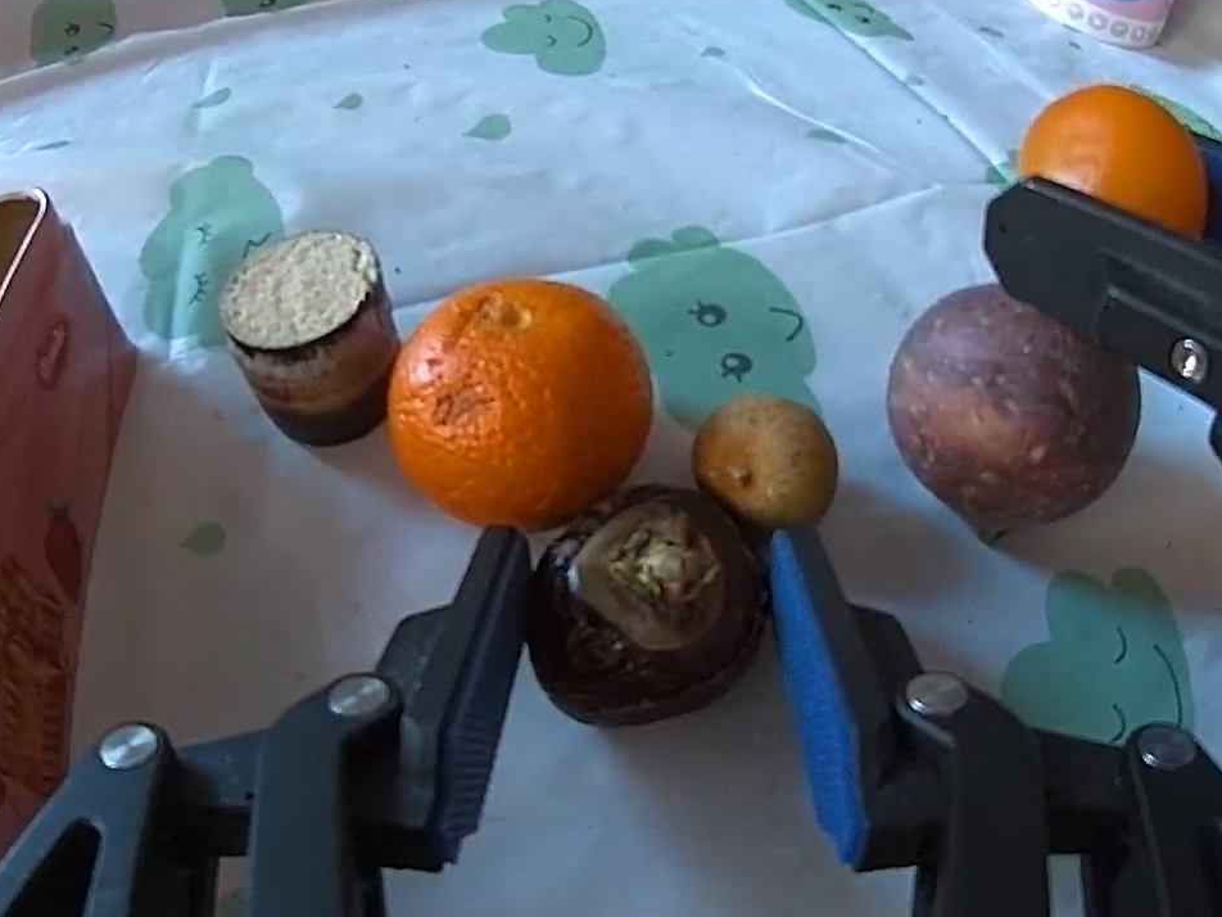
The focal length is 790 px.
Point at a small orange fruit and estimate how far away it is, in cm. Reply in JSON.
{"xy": [524, 400], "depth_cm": 12.2}
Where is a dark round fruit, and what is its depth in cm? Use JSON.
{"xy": [645, 602], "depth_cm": 10.9}
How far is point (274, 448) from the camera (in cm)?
14.7
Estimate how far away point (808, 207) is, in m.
0.208
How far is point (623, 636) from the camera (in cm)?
10.8
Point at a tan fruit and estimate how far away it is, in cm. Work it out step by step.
Pixel: (766, 457)
Endpoints: (700, 425), (835, 492)
Apparent size = √((835 − 700)² + (492 − 425)²) = 151 px
Physical size ≈ 2.6 cm
Depth = focal length × physical size / apparent size = 790 × 2.6 / 151 = 13.6 cm
